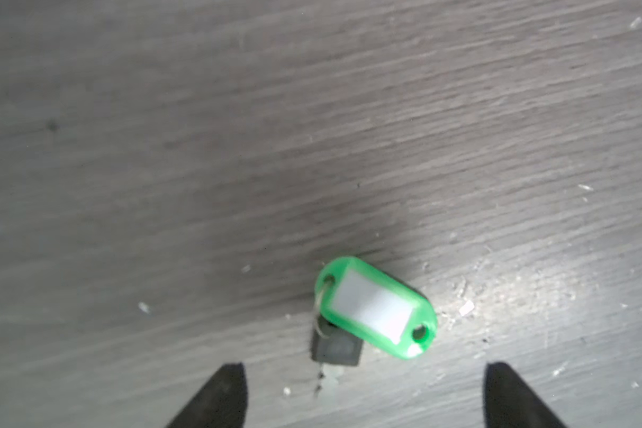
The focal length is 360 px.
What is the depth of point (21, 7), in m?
0.107
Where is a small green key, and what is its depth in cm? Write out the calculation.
Position in the image: (367, 301)
Endpoints: (318, 275), (433, 340)
Apparent size = sqrt((433 - 318)**2 + (340 - 275)**2) = 132 px
Actual size ~ 4.9 cm
Distance = focal length * actual size / apparent size = 360 * 4.9 / 132 = 13.4 cm
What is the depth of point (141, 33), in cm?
11.1
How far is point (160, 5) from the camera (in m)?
0.111
